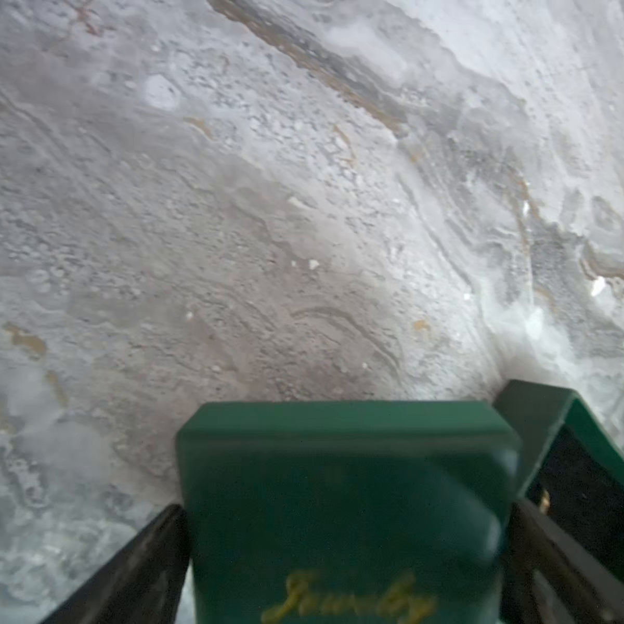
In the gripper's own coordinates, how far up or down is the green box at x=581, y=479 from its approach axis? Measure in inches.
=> down 2.1 inches
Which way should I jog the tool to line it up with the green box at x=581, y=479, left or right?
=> right
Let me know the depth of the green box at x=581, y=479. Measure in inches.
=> around 6.7 inches
